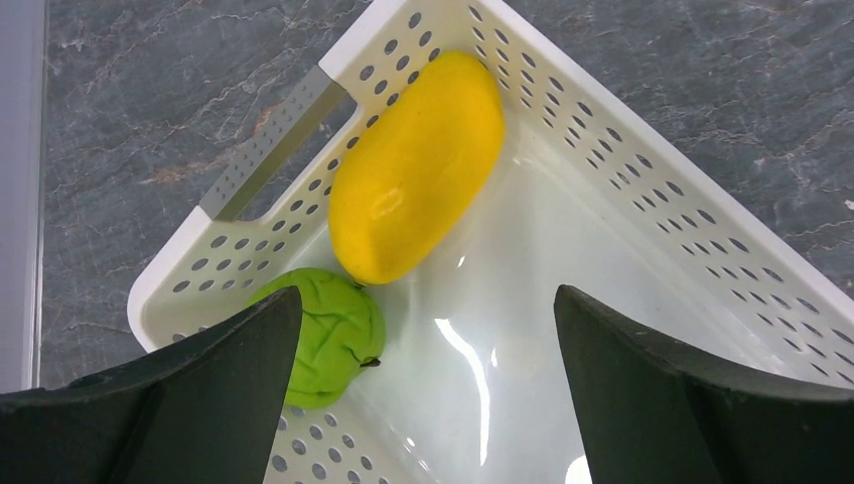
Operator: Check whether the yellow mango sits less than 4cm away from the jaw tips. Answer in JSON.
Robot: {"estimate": false}
